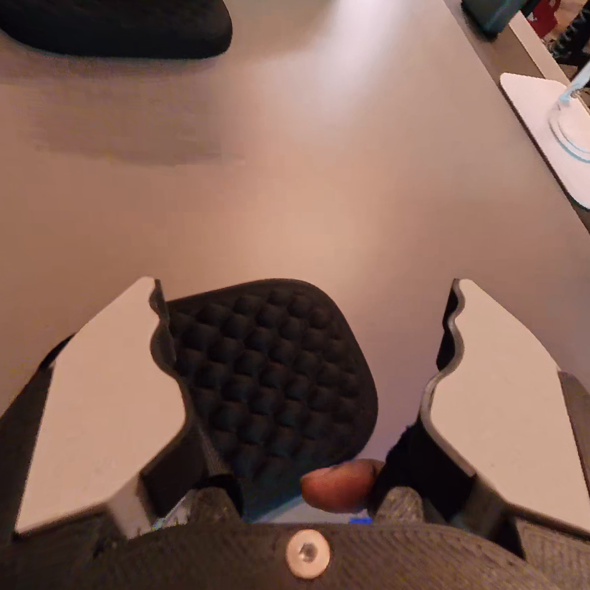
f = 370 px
- larger camera distance the grey table at x=248, y=167 or pixel x=525, y=236: pixel x=525, y=236
- pixel x=533, y=412 camera depth: 73 millimeters
- distance camera to pixel x=159, y=398: 78 millimeters
- pixel x=525, y=236 ↔ the grey table at x=248, y=167 distance: 292 millimeters
- foreground pick, pixel x=470, y=166 vs pixel x=409, y=350: pixel x=409, y=350
